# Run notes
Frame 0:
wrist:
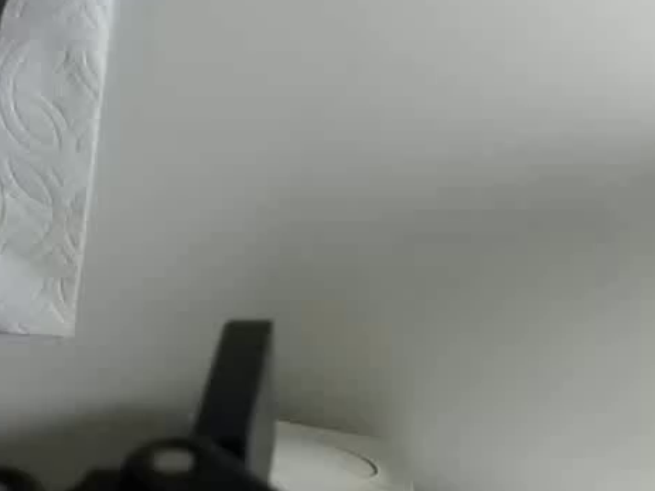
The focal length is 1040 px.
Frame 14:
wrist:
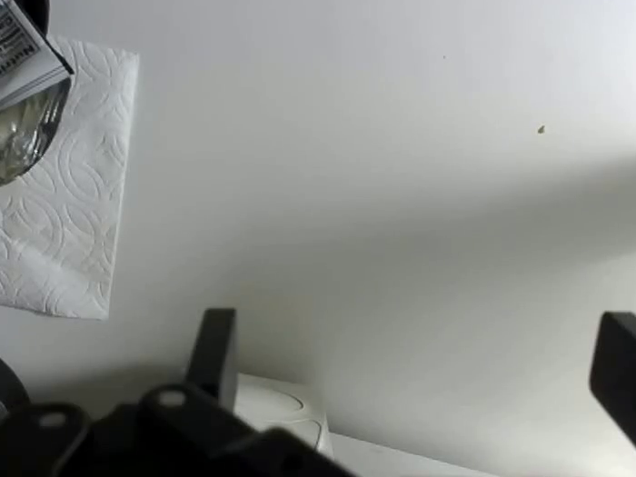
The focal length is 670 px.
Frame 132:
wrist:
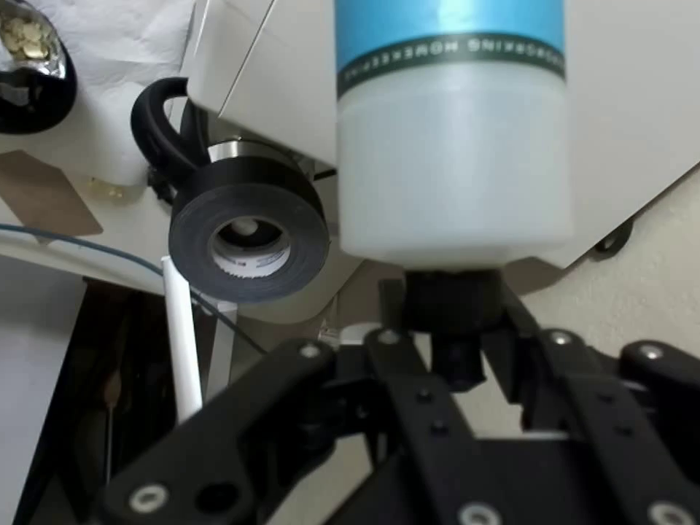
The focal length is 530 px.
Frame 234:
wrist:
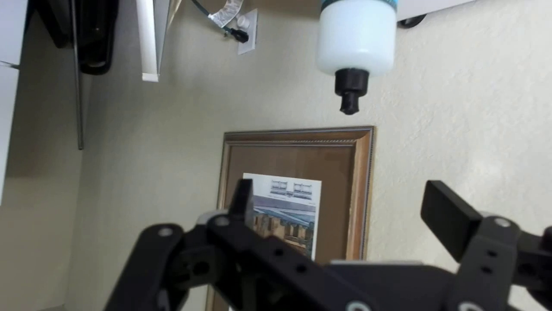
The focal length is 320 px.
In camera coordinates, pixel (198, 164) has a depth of 93.3 cm.
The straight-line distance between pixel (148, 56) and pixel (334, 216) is 52.4 cm.
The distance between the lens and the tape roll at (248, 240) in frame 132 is 54.3 cm.
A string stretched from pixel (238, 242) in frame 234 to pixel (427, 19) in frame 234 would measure 51.7 cm.
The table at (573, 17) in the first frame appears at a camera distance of 40.1 cm.
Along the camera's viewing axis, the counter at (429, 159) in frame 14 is 42.1 cm out.
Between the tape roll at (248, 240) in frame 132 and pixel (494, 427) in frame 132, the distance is 31.5 cm.
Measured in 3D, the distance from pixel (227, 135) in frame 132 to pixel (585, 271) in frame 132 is 39.0 cm.
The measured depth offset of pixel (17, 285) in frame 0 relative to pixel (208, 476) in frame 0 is 33.8 cm.
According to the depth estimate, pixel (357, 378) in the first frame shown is 47.4 cm from the camera.
